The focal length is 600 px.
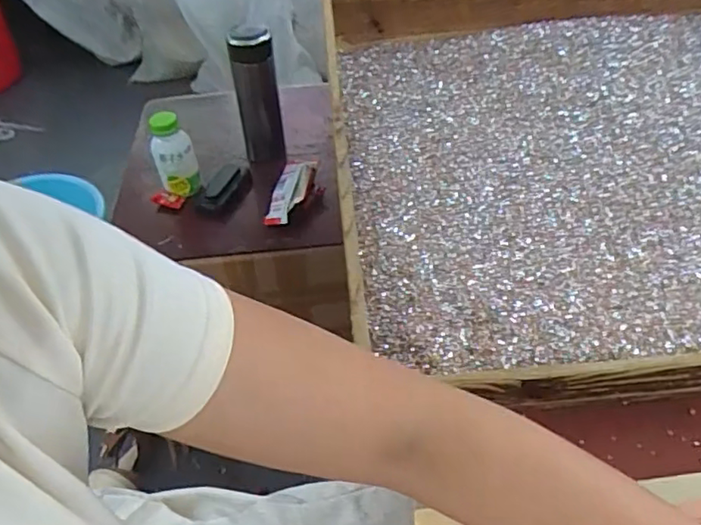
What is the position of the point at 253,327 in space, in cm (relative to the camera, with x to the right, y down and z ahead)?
(-5.0, 3.4, 30.9)

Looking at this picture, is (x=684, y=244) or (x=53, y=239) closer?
(x=53, y=239)

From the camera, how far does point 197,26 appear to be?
183.0 centimetres

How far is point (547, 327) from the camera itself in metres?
0.52

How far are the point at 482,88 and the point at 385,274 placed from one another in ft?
1.14

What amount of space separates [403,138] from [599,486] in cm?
45.1

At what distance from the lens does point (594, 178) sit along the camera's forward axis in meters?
0.64

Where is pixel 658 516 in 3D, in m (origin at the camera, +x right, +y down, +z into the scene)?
(0.170, 0.140, 0.331)

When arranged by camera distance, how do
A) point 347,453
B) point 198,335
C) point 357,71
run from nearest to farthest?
1. point 198,335
2. point 347,453
3. point 357,71

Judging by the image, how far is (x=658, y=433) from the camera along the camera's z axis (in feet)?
1.55

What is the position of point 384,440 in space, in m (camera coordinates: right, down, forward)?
(0.019, 0.098, 0.332)

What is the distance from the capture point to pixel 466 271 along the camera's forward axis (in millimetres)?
559

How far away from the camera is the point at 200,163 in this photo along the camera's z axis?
95.8cm

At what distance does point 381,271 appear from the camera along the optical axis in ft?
1.81

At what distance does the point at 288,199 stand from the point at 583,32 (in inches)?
18.45

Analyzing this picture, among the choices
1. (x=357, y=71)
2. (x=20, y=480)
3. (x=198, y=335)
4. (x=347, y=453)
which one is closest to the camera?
(x=20, y=480)

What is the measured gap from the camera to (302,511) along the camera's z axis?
1.694ft

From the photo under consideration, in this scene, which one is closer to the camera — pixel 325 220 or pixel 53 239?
pixel 53 239

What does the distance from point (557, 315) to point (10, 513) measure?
1.418 feet

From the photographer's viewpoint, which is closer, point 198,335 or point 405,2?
point 198,335

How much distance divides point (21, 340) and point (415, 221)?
422 mm

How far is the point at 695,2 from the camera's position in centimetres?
85.5

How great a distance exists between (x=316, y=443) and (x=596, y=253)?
0.37 meters
